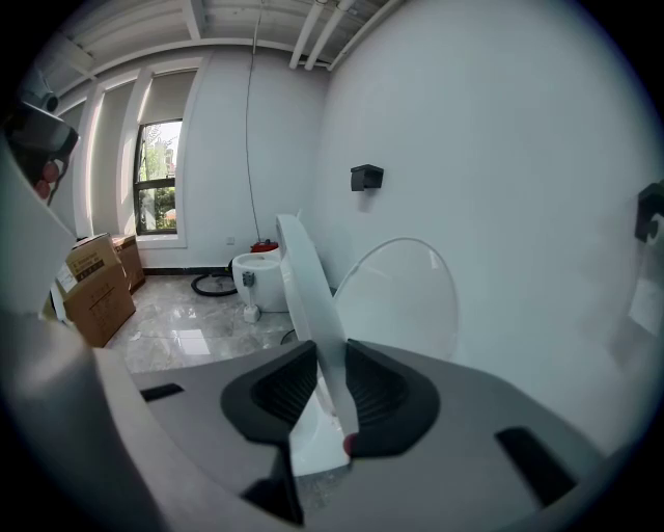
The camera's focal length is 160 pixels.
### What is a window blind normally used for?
It is used to block or control the light coming in through a window.

### How far from the camera would you say the lid at pixel 405,296 is?
Roughly 26.9 centimeters.

### what is distance between the lid at pixel 405,296 and the spot at pixel 334,174
Roughly 123.5 centimeters.

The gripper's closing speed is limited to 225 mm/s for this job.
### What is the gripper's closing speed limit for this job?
The gripper's closing speed limit is 225 mm/s.

### Range to the spot at pixel 445,268?
Roughly 21.4 centimeters.

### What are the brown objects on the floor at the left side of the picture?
They are cardboard boxes.

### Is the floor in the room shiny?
Yes, it is shiny.

